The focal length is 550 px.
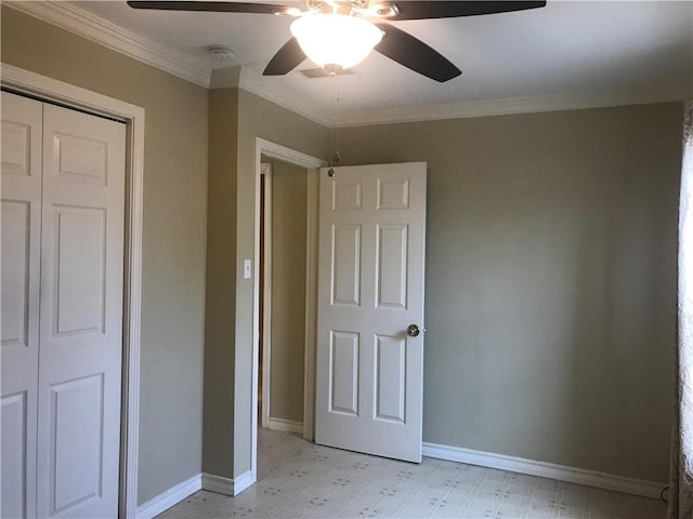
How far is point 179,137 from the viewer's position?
295 cm

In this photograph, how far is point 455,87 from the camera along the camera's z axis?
10.7 ft

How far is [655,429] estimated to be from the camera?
10.6ft

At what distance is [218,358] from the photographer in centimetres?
315

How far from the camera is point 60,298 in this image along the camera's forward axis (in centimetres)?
239

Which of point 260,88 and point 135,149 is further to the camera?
point 260,88

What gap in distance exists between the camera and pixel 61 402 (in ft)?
7.91

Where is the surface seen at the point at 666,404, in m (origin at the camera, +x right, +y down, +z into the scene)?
(1.84, 0.84, 3.19)

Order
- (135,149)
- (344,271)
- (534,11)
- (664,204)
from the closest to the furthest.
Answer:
(534,11) → (135,149) → (664,204) → (344,271)

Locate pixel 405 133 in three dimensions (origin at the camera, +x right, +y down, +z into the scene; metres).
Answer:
(0.41, -0.88, 3.85)

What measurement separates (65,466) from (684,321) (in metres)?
2.85

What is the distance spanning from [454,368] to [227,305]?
1577mm

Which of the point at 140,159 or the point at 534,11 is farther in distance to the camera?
the point at 140,159

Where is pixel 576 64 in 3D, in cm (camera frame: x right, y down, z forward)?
(117, -100, 283)

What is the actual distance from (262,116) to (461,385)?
2.15 metres

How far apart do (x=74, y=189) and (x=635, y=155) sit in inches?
118

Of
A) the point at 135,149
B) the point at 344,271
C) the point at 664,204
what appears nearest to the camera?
the point at 135,149

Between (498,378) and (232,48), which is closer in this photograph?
(232,48)

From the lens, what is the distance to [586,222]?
336 cm

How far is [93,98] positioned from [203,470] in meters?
2.09

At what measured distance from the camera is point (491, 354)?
3.60 m

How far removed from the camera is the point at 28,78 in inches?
85.5

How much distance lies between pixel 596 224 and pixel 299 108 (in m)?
2.00
